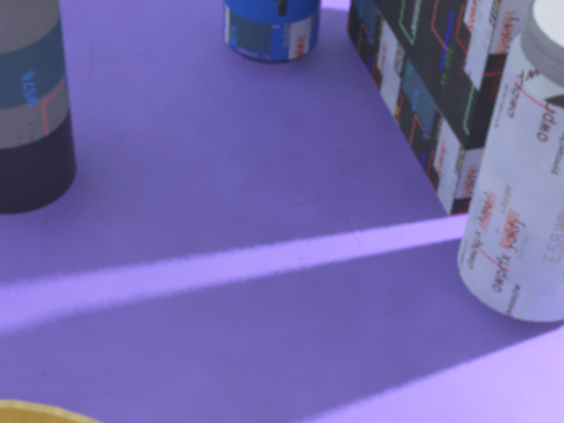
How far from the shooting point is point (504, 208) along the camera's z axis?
431 mm

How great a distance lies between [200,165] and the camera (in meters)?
0.529

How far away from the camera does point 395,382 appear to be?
44.0 centimetres

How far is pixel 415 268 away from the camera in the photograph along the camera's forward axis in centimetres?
48.7

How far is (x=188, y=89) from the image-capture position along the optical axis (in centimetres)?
57.2

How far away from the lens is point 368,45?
23.01 inches

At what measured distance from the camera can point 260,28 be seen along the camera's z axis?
572 millimetres
